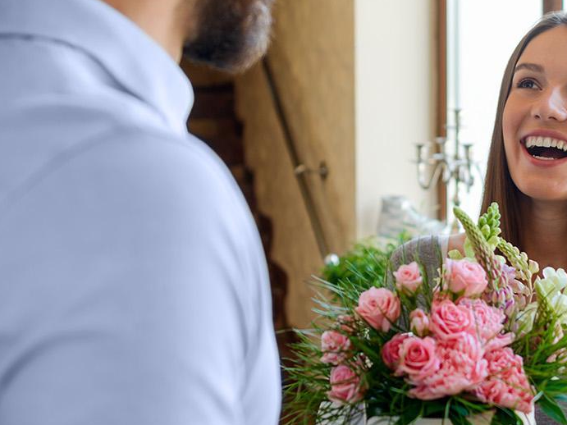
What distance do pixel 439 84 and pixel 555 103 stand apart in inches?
82.8

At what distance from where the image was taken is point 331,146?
419cm

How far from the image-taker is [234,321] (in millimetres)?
510

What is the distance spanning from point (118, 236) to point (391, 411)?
594 mm

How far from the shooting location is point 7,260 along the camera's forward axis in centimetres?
50

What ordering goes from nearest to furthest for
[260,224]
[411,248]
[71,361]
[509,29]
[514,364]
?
[71,361], [514,364], [411,248], [509,29], [260,224]

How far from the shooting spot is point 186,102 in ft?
2.14

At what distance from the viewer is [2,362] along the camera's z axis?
0.50m

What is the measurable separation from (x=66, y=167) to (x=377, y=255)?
7.37ft

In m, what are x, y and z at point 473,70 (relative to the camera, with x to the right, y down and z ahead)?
(0.71, -0.53, 3.57)

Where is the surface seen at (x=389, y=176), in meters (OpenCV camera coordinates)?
(0.42, -0.14, 3.84)

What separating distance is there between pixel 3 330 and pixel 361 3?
3331 millimetres

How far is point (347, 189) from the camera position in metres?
3.95

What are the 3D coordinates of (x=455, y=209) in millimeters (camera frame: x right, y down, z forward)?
(205, -3, 1147)

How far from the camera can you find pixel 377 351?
1.06 m

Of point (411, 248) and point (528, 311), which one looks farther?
point (411, 248)

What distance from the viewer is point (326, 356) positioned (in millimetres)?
1097

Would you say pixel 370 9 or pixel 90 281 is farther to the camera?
pixel 370 9

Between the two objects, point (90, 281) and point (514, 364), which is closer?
point (90, 281)

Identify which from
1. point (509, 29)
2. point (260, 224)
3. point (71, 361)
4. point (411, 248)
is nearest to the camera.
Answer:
point (71, 361)

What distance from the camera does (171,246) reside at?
0.49 meters

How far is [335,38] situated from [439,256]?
2369mm

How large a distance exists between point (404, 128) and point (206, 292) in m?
3.36
